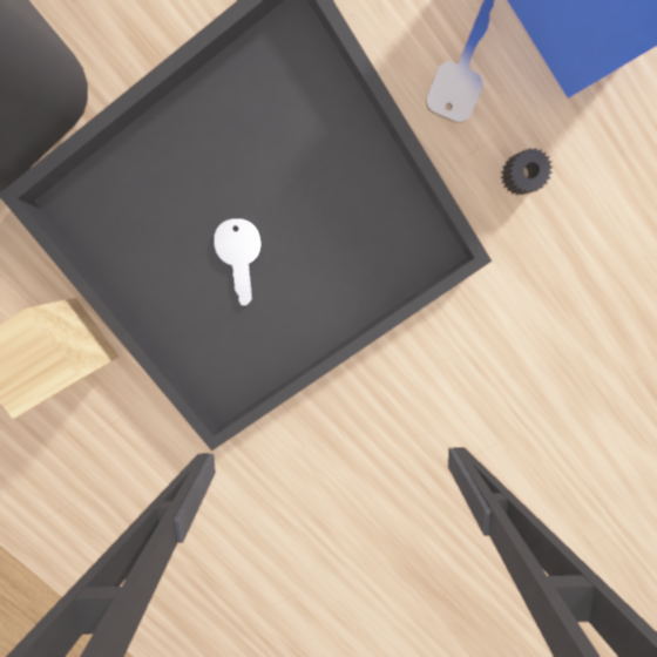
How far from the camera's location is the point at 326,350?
24.0 cm

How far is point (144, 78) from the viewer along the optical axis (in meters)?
0.199

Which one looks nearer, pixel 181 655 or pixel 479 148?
pixel 479 148

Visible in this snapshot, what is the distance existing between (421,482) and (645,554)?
0.535 ft

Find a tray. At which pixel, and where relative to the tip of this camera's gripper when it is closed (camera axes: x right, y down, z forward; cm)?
[268, 161], offset (-3.3, -12.8, 9.8)

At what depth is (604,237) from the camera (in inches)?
9.17

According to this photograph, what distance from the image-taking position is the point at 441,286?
22.1cm

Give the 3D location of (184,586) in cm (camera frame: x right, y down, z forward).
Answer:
(-9.6, 17.2, 27.5)

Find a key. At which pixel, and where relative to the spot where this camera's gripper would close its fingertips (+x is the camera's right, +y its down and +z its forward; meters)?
(238, 252), offset (-0.050, -0.080, 0.104)

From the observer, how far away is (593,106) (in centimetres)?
21.9

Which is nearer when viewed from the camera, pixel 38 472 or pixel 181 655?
pixel 38 472

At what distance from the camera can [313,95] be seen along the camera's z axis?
8.38 inches

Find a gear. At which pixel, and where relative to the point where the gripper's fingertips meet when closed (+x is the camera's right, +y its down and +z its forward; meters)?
[533,168], offset (0.108, -0.124, 0.097)

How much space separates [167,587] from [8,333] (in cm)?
19.3

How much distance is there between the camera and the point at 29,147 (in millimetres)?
206

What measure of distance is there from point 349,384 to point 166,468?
0.127 metres

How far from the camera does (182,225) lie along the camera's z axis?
225mm

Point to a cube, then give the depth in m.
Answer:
[48,353], 0.199 m

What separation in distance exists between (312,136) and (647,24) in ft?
0.473

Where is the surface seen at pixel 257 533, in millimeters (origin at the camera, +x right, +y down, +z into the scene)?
(-46, 133, 267)

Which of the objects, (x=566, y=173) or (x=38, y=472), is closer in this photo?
(x=566, y=173)
